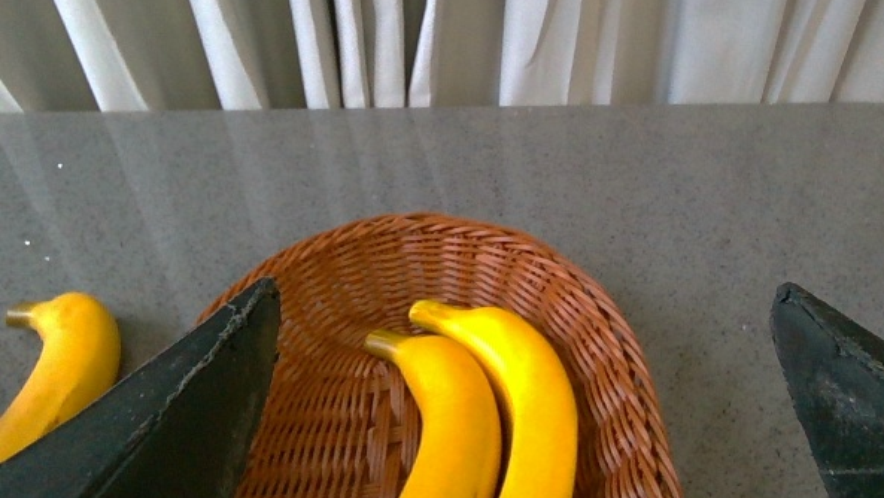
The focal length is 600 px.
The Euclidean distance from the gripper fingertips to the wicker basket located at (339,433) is 26.6 centimeters.
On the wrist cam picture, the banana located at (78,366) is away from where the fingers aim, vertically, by 19.5 centimeters down.
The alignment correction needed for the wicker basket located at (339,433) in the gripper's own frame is 8.3 centimeters to the left and 21.7 centimeters down.
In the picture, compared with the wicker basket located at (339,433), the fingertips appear higher.
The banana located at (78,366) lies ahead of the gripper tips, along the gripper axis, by 15.4 centimeters.
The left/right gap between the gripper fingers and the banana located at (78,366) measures 23.4 centimeters to the left.
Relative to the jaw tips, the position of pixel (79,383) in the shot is lower.
